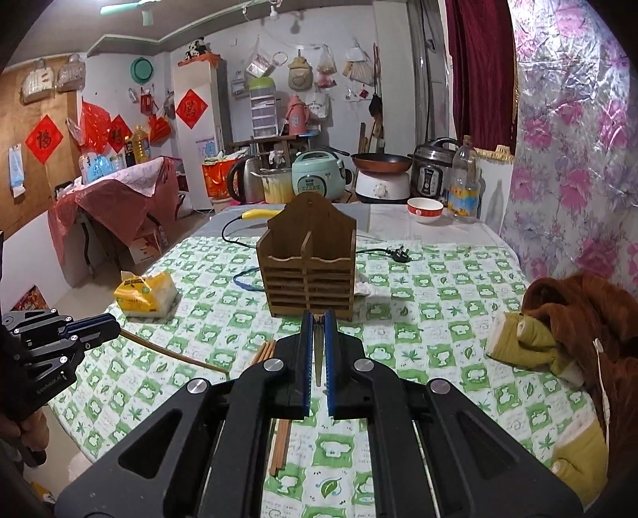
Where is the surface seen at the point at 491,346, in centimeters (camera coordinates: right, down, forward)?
(25.7, 13.7, 28.1)

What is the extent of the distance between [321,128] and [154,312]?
233.3 cm

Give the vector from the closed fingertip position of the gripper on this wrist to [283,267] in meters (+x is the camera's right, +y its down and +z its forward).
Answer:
(-0.056, -0.017, 0.237)

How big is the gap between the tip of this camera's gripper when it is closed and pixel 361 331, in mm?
261

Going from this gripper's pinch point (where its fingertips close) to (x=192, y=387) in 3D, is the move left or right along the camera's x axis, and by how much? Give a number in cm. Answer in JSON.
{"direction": "left", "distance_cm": 3.8}

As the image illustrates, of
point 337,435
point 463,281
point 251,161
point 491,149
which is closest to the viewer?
point 337,435

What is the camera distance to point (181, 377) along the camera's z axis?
294 mm

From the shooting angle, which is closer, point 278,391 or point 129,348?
point 278,391

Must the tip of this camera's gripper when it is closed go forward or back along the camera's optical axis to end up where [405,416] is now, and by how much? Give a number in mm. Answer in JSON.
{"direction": "back", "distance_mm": 80}

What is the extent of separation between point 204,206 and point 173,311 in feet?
7.959

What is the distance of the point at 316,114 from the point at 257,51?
103.5 centimetres

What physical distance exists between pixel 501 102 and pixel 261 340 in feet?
2.798

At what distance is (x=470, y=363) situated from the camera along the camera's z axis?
281 millimetres

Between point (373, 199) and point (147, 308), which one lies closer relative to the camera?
point (147, 308)

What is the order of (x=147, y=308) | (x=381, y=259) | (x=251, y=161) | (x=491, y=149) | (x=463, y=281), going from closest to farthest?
1. (x=147, y=308)
2. (x=463, y=281)
3. (x=381, y=259)
4. (x=491, y=149)
5. (x=251, y=161)

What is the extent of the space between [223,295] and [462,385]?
447mm

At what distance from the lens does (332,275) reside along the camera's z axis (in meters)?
0.357

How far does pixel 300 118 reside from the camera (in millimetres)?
1898

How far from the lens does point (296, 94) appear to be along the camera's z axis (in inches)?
81.13

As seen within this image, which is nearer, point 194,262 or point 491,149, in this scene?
point 194,262

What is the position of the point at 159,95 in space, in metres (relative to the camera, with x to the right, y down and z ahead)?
(-1.954, -1.952, 2.040)

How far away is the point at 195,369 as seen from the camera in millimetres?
310

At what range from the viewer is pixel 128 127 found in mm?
1814

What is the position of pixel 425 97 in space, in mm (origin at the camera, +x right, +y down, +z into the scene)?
(918, -1366, 1660)

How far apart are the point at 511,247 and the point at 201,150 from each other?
8.691 ft

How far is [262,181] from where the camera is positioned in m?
1.062

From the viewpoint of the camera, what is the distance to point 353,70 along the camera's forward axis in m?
1.854
